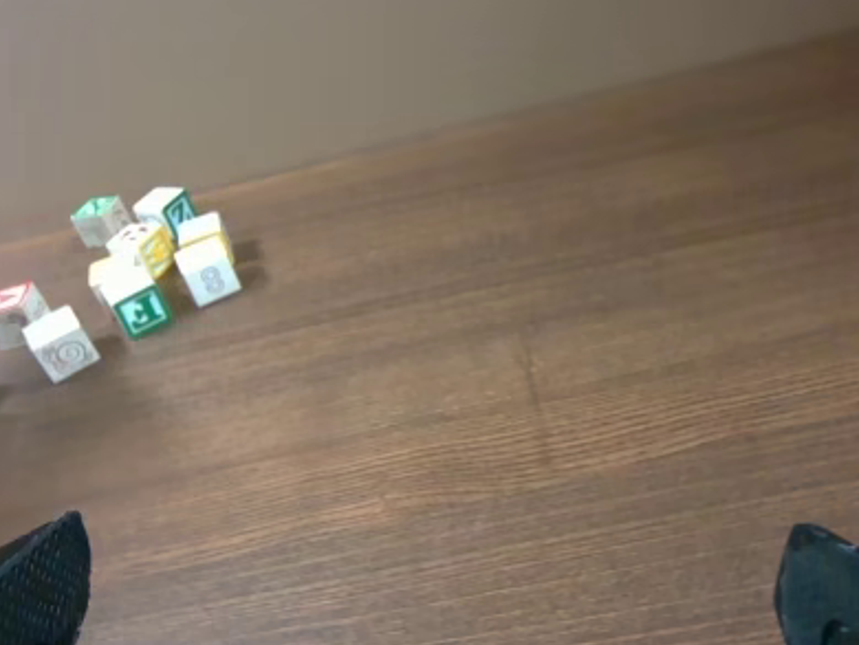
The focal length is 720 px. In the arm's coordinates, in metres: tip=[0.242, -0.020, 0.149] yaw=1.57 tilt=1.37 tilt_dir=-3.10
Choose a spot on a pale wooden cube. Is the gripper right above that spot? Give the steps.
Pale wooden cube: at (60, 344)
Going straight down, the gripper lands: below the picture
Gap right in the picture ~ -0.257 m
Gap up in the picture ~ 0.267 m
Picture right, in the arm's axes = (cos(yaw), sin(yaw)) = (cos(1.57), sin(1.57)) = (0.001, 1.000)
Picture up, in the arm's axes = (-sin(yaw), cos(yaw)) = (-1.000, 0.001)
Move = gap right * picture right + gap up * picture up = -0.257 * (0.001, 1.000) + 0.267 * (-1.000, 0.001) = (-0.267, -0.257) m
New position = tip + move = (0.242, -0.020) + (-0.267, -0.257) = (-0.025, -0.277) m
Length of the move = sqrt((-0.267)**2 + (-0.257)**2) = 0.371 m
Lined up (within 0.02 m)? 0.371 >= 0.02, so no
